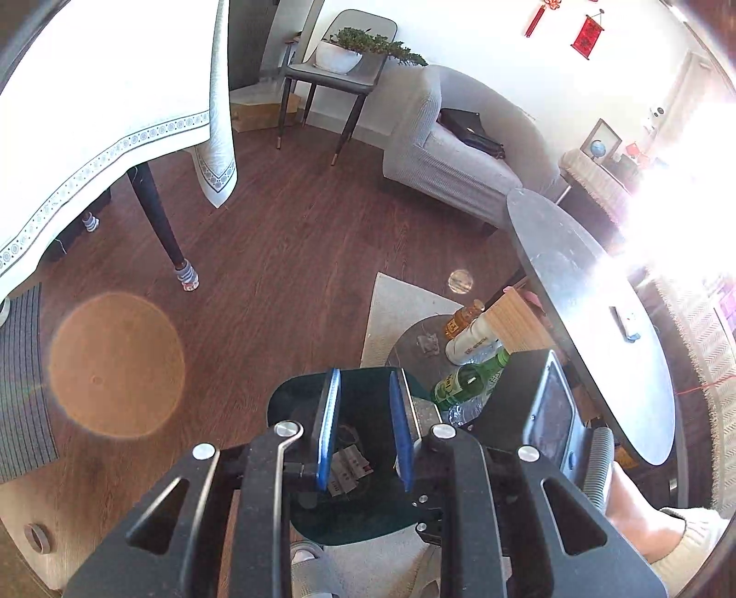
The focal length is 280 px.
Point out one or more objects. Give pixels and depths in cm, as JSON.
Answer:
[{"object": "printed paper scrap", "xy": [350, 469], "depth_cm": 50.5}]

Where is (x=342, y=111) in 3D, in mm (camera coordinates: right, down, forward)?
(-138, -1154, 1402)

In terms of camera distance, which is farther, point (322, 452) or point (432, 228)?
point (432, 228)

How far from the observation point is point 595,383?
16.7 cm

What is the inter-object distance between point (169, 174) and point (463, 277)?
127.4 centimetres

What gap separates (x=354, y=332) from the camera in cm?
74.5

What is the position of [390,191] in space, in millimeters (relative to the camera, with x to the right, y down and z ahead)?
(117, -528, 1246)

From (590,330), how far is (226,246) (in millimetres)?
865

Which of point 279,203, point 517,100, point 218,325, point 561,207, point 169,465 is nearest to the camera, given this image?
point 169,465

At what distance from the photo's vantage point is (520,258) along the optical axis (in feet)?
0.790

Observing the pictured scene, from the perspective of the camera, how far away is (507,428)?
106 mm

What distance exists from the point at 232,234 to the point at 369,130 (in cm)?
114.8

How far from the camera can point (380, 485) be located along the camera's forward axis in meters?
0.481

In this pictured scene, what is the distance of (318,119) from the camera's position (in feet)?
4.760

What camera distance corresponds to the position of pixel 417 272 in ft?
3.183

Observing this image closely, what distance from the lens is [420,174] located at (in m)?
1.060

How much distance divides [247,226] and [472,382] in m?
0.788

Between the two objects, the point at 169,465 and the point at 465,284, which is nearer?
the point at 169,465
